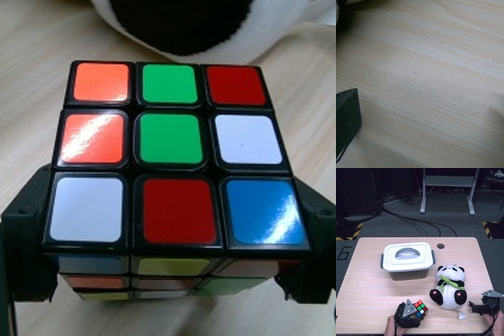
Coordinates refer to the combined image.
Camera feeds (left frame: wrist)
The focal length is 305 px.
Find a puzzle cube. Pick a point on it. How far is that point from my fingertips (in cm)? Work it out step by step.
Where the fingertips would meet: pixel (158, 188), depth ≈ 11.4 cm
Puzzle cube: pixel (170, 157), depth ≈ 7.3 cm
Ahead = object depth − fingertip depth = 7.3 − 11.4 = -4.1 cm
Right of the fingertips ≈ -0.1 cm
Down from the fingertips ≈ -1.0 cm
Distance = √(ahead² + right² + down²) = √((-4.1)² + (-0.1)² + (-1.0)²) = 4.2 cm
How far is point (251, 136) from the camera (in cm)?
7.6
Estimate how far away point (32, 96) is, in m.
0.179
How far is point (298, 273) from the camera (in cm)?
7.1
